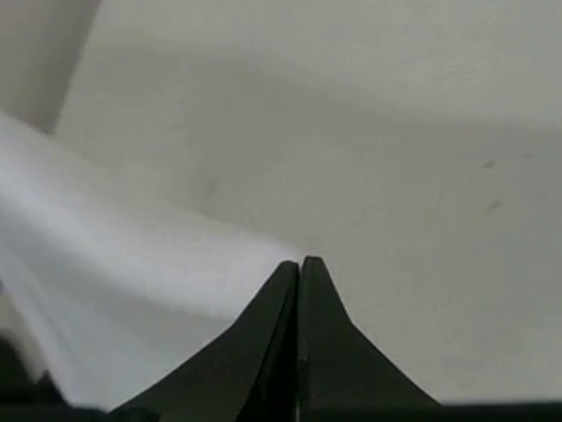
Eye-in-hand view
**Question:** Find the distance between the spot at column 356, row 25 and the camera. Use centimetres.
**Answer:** about 54.2 centimetres

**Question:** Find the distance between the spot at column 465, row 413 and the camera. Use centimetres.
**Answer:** about 3.4 centimetres

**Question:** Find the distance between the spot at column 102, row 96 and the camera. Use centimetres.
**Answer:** about 73.9 centimetres

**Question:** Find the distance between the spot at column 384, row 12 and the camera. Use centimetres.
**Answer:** about 52.7 centimetres

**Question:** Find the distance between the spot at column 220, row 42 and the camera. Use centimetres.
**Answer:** about 64.1 centimetres

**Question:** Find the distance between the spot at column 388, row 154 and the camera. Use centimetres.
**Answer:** about 49.3 centimetres

